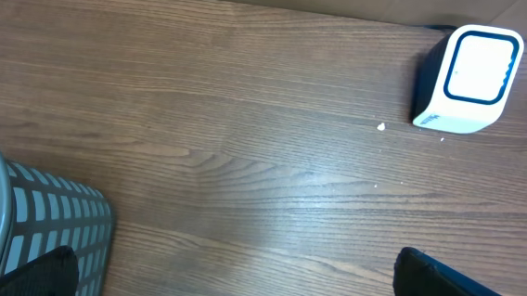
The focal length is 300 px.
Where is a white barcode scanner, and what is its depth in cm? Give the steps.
Position in the image: (468, 70)
Opposite edges: (452, 132), (480, 26)
Span in the image = √((480 − 452)² + (132 − 26)²) = 110 px
True span ≈ 14.0 cm
Depth = focal length × true span / span in the image = 300 × 14.0 / 110 = 38.2 cm
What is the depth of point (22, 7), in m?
0.514
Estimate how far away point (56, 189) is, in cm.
28.0
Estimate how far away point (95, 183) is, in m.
0.460
